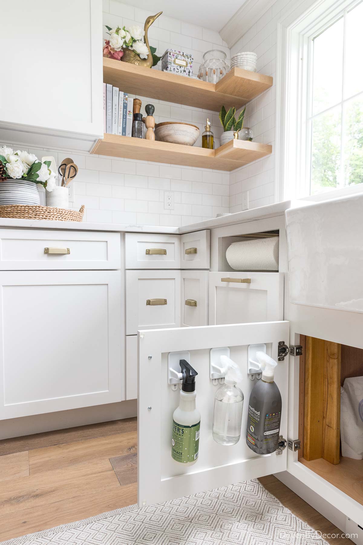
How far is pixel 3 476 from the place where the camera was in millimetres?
1236

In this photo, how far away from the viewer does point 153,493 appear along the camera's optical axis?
83 centimetres

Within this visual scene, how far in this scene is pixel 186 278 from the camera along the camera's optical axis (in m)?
1.73

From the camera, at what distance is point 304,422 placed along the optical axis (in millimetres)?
1049

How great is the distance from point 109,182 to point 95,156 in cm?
17

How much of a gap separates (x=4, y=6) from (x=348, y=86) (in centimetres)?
163

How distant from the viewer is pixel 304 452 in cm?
105

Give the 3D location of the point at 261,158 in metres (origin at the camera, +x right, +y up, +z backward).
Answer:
(0.49, 0.69, -2.10)

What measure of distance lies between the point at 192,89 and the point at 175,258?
106cm

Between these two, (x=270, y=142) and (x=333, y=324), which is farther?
(x=270, y=142)

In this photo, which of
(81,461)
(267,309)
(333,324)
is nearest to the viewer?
(333,324)

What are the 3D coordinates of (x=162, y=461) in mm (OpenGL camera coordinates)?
(-46, -463, -845)

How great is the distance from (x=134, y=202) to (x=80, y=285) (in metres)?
0.82

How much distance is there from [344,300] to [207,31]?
2.33m

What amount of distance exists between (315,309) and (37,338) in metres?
1.14

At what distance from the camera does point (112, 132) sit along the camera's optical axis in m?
1.91

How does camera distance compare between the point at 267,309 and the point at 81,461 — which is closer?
the point at 267,309

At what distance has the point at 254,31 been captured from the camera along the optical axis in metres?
2.14

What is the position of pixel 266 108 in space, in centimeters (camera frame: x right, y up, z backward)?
(51, 98, -206)

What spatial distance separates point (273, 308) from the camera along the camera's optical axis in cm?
109

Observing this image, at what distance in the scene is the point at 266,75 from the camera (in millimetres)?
1998

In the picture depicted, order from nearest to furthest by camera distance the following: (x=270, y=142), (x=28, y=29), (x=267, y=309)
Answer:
(x=267, y=309) → (x=28, y=29) → (x=270, y=142)

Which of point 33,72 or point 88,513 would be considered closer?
point 88,513
